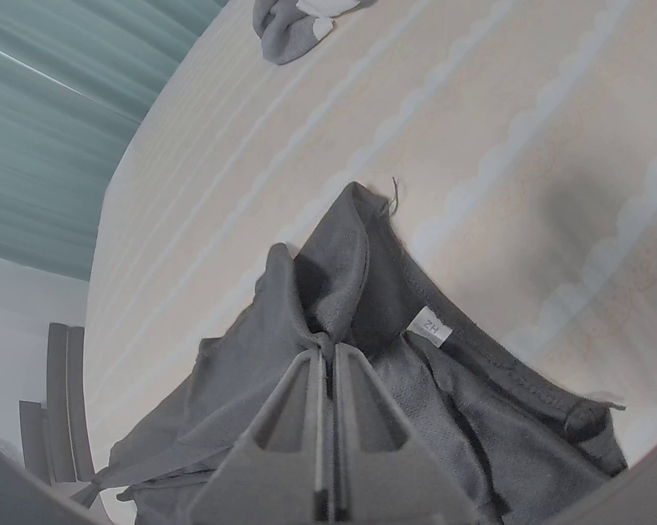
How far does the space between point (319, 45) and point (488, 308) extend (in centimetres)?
31.0

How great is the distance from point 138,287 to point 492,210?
527mm

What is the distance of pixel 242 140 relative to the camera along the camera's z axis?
29.2 centimetres

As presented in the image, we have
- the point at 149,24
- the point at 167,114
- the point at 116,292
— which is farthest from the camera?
the point at 149,24

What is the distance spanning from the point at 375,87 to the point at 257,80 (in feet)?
0.713

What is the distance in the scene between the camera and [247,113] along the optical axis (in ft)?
0.989

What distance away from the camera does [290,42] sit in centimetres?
26.9

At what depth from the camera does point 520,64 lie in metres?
0.119

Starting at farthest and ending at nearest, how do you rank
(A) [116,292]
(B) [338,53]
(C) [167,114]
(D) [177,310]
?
(C) [167,114]
(A) [116,292]
(D) [177,310]
(B) [338,53]

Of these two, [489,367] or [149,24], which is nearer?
[489,367]

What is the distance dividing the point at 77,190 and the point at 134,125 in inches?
26.19

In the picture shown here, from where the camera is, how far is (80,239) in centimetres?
162.0

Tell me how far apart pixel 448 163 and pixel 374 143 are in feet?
0.195

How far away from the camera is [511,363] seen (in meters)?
0.112

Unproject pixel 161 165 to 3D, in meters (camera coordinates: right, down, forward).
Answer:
(-0.375, -0.205, 0.502)

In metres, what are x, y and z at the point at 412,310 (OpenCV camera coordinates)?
(0.045, 0.027, 0.142)

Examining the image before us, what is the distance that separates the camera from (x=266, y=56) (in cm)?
28.0

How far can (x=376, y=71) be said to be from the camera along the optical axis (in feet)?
0.618

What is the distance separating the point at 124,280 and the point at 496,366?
25.67 inches

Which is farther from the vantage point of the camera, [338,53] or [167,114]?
[167,114]

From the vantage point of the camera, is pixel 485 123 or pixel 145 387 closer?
pixel 485 123

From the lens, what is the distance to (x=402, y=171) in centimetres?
16.4

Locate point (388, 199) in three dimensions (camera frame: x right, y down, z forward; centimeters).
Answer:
(4.0, -4.0, 16.7)
